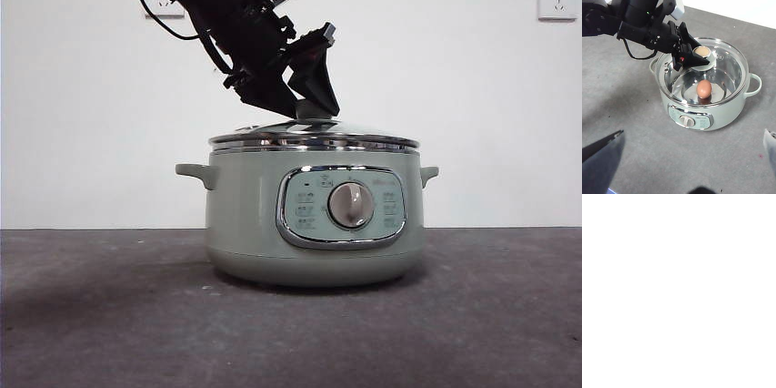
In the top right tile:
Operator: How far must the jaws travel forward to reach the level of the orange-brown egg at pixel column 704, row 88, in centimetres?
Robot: About 40.8 cm along the axis.
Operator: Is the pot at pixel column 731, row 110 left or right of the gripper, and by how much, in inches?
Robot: Looks like 3.3 in right.
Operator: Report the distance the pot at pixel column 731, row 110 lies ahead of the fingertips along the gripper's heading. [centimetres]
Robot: 34.4 cm.
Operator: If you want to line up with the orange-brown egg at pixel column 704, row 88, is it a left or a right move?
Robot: Easy: right.
